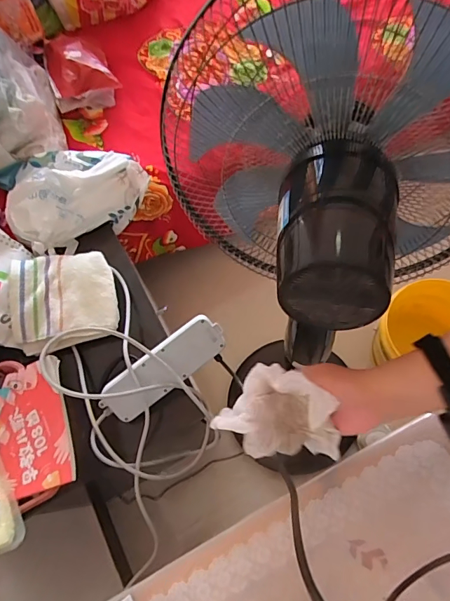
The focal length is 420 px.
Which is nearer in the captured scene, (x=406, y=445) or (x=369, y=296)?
(x=369, y=296)

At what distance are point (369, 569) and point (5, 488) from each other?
0.516 metres

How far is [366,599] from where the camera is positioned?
50.0cm

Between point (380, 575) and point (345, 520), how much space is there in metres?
0.072

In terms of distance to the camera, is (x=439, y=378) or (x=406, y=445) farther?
(x=406, y=445)

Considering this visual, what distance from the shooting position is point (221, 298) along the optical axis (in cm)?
132.6

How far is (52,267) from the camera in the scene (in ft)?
2.728

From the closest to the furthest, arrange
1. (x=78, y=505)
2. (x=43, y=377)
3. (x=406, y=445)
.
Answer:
(x=406, y=445) < (x=43, y=377) < (x=78, y=505)

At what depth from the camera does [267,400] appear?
1.514ft

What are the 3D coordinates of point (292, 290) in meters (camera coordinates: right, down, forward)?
(0.060, -0.008, 0.369)

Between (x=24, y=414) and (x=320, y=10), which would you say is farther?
(x=24, y=414)

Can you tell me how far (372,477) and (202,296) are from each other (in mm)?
848

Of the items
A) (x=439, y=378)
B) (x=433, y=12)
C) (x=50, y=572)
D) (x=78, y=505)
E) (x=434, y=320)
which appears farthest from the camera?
(x=434, y=320)

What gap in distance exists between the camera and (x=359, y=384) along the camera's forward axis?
41.3cm

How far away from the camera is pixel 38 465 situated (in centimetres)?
64.7

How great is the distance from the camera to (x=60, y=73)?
1055mm

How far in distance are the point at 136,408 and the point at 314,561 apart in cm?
36.8

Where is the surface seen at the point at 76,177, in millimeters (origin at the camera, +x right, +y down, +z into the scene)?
(-293, -243, 868)

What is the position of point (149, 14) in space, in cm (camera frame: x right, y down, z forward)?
(-20.9, -80.7, 123.1)

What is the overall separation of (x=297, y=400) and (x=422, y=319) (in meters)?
0.808

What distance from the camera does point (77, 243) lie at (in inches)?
36.11

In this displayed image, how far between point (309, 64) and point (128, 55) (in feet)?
3.273

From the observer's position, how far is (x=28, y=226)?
0.870 m
